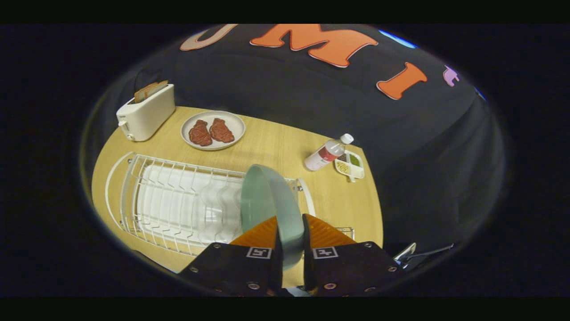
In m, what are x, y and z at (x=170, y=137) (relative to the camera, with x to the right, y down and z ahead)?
(-0.351, -0.099, 0.319)

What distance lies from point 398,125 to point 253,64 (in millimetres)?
622

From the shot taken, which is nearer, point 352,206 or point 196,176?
point 196,176

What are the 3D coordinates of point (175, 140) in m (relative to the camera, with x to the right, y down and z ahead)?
(-0.328, -0.085, 0.322)

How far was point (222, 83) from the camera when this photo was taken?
0.355m

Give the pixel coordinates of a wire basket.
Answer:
(345, 231)

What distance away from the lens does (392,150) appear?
0.607 m

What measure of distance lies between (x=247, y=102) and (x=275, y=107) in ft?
0.330

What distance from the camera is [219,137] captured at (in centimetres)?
36.7

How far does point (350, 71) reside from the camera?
12.20 inches

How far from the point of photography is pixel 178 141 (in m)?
0.324

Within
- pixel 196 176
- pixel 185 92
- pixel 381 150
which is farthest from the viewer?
pixel 381 150

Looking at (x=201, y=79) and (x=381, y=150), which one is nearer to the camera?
(x=201, y=79)

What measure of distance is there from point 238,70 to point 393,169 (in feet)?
2.707

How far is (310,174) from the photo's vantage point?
0.449 metres

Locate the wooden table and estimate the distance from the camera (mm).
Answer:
(276,147), 451 mm

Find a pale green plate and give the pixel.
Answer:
(267, 200)

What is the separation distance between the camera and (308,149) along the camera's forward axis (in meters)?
0.503

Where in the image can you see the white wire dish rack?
[178, 200]

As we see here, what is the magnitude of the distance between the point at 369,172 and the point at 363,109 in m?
0.310

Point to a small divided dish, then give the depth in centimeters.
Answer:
[349,164], 53.0 centimeters

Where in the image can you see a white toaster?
[144, 111]

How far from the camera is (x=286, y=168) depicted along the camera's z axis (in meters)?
0.425
